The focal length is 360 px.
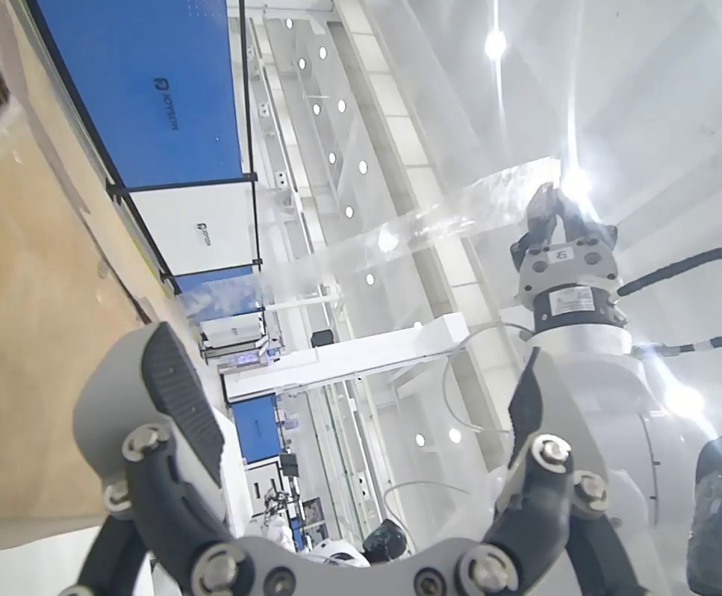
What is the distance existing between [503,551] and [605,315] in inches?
10.06

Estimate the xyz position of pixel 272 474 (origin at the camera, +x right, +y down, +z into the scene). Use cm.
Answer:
(-76.1, 152.7, 292.6)

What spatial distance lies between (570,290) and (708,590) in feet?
1.240

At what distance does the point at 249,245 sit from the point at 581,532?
4.163 metres

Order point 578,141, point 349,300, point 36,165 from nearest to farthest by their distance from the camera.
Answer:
1. point 36,165
2. point 578,141
3. point 349,300

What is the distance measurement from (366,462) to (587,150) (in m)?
6.257

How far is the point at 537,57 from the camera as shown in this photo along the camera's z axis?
4.454 metres

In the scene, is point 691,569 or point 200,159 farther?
point 200,159

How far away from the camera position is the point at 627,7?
3494 mm

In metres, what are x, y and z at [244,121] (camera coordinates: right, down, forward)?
(-0.843, -1.274, 2.654)

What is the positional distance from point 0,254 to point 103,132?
2.980m

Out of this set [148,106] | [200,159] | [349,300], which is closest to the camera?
[148,106]

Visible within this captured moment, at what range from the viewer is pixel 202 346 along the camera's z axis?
571.5 centimetres

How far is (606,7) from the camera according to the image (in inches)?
143.81

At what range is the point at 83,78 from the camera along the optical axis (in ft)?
6.700

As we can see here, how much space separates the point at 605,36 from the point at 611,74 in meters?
0.377

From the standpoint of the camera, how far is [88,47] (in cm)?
191.2

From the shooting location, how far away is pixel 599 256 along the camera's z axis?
0.946 feet

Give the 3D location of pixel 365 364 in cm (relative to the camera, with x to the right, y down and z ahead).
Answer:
(8.9, 118.5, 626.0)

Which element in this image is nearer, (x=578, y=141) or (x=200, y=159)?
(x=200, y=159)

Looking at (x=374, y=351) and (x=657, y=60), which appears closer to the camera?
(x=657, y=60)

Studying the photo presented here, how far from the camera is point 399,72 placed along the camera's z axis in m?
6.539

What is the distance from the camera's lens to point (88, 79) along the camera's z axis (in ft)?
6.744
